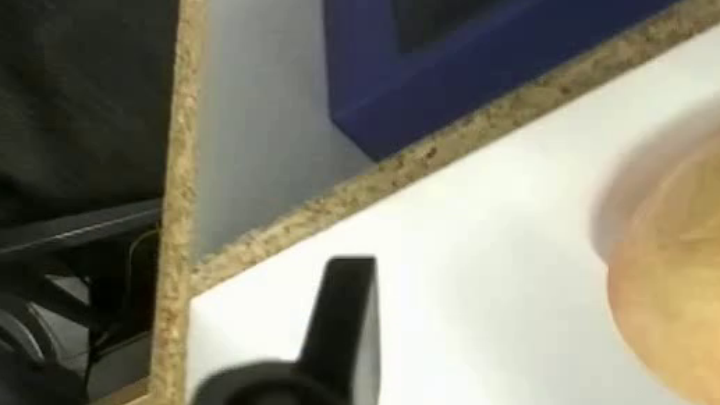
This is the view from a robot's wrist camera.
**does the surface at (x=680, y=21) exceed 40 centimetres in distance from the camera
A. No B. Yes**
A

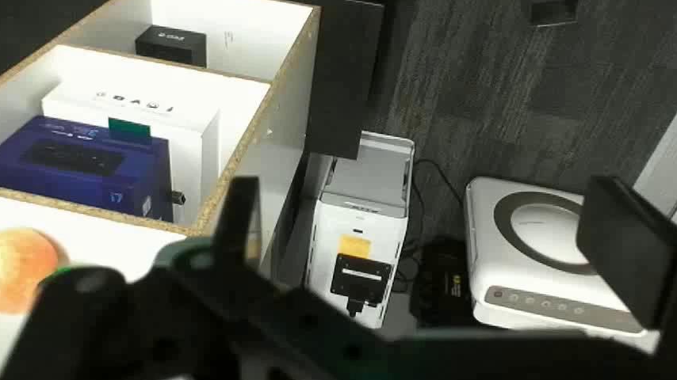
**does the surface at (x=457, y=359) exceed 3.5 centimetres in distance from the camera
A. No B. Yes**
B

